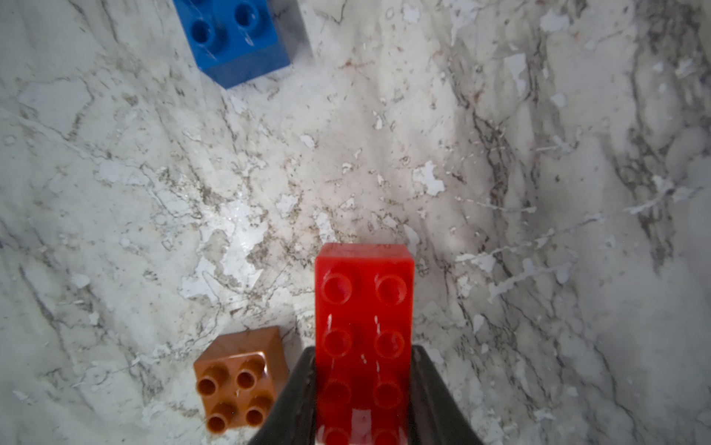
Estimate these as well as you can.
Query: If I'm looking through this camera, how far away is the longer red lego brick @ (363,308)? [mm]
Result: 73
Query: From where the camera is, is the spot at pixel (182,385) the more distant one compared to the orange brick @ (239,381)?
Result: Yes
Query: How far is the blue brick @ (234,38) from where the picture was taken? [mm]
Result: 90
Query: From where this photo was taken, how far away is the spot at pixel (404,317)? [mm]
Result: 73
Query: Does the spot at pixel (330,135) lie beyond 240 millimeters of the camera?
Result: No
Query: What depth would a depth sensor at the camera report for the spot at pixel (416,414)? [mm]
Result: 65
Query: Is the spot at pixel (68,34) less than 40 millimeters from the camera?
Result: No
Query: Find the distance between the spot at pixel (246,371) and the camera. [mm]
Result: 101
